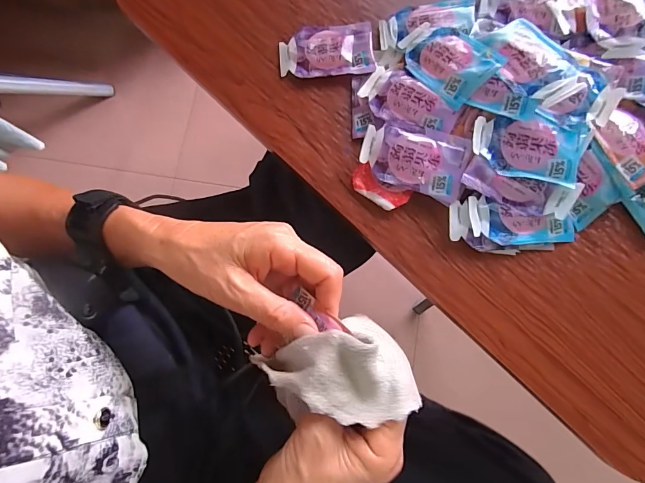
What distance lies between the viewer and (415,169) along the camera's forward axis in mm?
272

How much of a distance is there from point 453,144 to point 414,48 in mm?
89

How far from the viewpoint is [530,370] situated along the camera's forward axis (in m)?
0.260

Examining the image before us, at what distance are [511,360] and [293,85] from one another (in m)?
0.270

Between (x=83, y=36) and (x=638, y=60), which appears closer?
(x=638, y=60)

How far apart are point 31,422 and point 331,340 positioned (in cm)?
15.9

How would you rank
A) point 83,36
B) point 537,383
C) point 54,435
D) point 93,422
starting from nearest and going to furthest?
1. point 54,435
2. point 93,422
3. point 537,383
4. point 83,36

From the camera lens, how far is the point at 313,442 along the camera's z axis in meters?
0.205

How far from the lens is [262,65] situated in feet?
1.011

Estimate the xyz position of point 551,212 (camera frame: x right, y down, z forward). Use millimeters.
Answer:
(166, -21, 266)

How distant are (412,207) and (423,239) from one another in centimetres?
2.6

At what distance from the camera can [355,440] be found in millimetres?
210

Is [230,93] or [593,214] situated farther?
[230,93]

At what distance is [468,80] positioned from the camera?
0.878 feet

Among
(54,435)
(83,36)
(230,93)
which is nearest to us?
(54,435)

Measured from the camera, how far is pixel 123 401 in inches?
9.65

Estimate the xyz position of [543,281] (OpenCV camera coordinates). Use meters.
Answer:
(0.164, 0.030, 0.271)

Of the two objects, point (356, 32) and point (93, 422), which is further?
point (356, 32)

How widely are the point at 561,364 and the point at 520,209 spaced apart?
4.49 inches

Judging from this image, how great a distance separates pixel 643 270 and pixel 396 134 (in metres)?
0.208

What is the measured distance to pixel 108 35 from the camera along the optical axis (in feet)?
2.981

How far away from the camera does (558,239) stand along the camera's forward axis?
0.271 meters

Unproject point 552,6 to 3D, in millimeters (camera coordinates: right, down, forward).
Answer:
(177, -180, 281)
